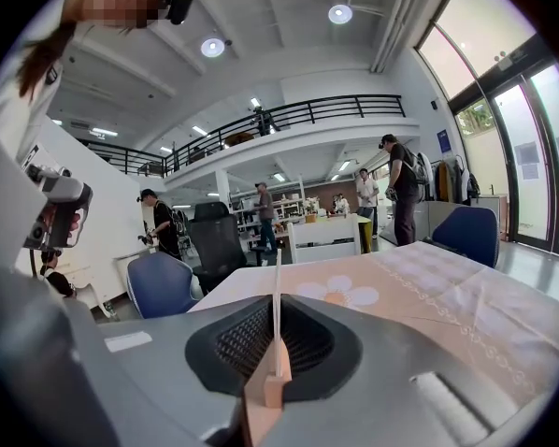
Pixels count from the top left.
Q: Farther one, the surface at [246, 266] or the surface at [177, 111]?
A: surface at [177, 111]
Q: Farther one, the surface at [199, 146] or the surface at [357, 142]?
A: surface at [199, 146]
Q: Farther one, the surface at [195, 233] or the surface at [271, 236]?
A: surface at [271, 236]
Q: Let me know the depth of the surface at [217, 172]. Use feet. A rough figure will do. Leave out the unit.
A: 12
